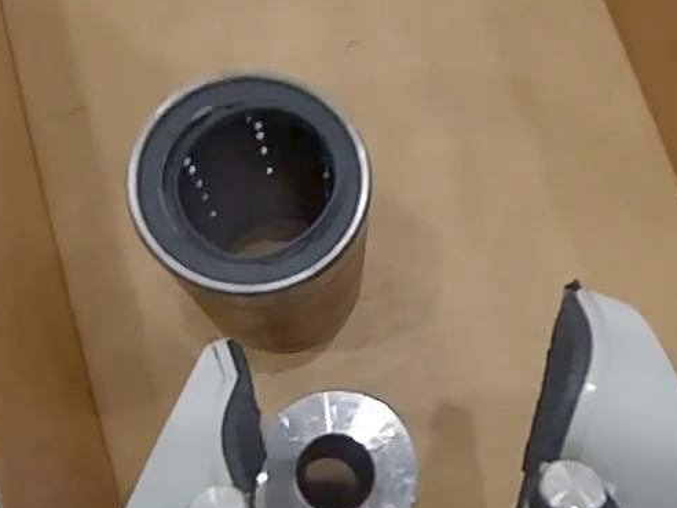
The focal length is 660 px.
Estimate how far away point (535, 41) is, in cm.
22.2
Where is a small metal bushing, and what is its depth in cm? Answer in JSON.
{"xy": [251, 175], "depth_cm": 15.6}
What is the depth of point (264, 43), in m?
0.21
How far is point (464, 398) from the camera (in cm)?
20.1
